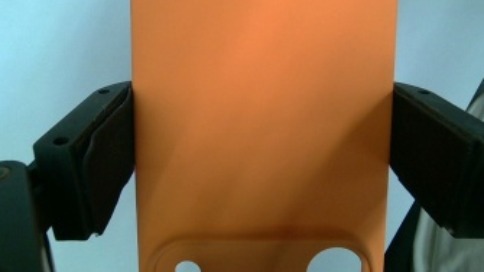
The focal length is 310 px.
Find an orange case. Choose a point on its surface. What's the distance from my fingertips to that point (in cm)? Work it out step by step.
Where the fingertips would meet: pixel (267, 105), depth ~ 11.2 cm
Orange case: pixel (263, 2), depth ~ 8.0 cm
Forward = object depth - fingertip depth = 8.0 - 11.2 = -3.2 cm
Right of the fingertips ~ -0.4 cm
Down from the fingertips ~ -2.7 cm
Total distance = sqrt(forward**2 + right**2 + down**2) = sqrt((-3.2)**2 + (-0.4)**2 + (-2.7)**2) = 4.2 cm
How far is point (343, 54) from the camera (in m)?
0.083
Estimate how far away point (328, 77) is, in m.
0.083
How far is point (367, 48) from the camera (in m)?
0.083
